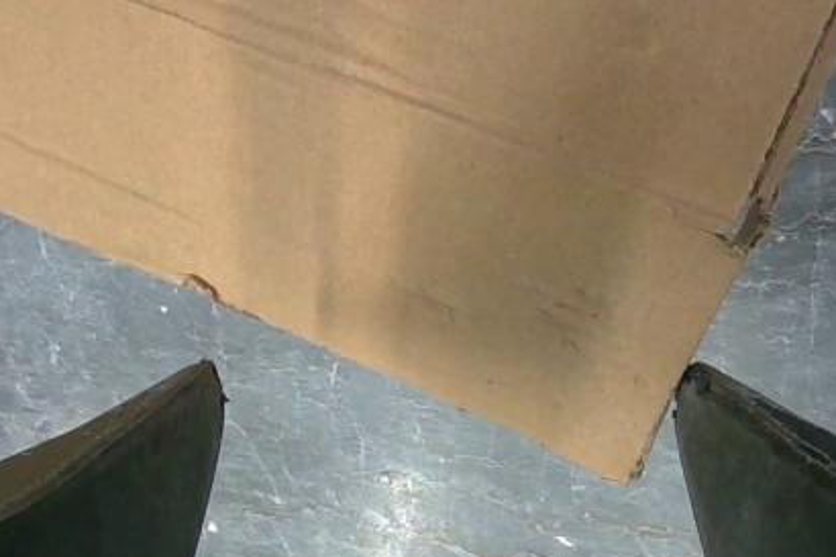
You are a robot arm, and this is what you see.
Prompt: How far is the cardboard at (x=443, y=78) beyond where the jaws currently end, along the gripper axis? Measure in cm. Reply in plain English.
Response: Along the tool axis, the cardboard at (x=443, y=78) sits beyond the tool tip by 3.4 cm.

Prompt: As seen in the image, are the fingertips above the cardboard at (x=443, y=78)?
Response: No.

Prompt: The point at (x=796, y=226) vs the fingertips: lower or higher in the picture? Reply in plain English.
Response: In the picture, the point at (x=796, y=226) appears higher than the fingertips.

